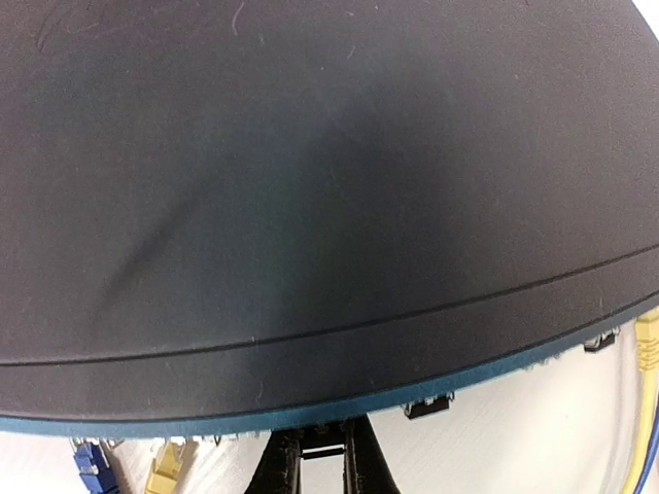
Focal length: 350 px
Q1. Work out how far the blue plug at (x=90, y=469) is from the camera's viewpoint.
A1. The distance from the camera to the blue plug at (x=90, y=469) is 9.3 cm.

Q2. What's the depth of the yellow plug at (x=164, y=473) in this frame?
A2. The yellow plug at (x=164, y=473) is at a depth of 9.3 cm.

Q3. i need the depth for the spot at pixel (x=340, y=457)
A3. The spot at pixel (x=340, y=457) is at a depth of 11.0 cm.

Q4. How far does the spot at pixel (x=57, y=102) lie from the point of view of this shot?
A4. From the look of it, the spot at pixel (x=57, y=102) is 8.5 cm from the camera.

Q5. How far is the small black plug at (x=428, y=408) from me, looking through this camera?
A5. Looking through the camera, the small black plug at (x=428, y=408) is about 8.5 cm away.

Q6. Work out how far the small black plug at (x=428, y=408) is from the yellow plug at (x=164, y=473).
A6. The direct distance between the small black plug at (x=428, y=408) and the yellow plug at (x=164, y=473) works out to 8.7 cm.

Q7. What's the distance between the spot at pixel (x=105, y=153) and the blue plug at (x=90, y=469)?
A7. The real-world distance between the spot at pixel (x=105, y=153) and the blue plug at (x=90, y=469) is approximately 11.1 cm.

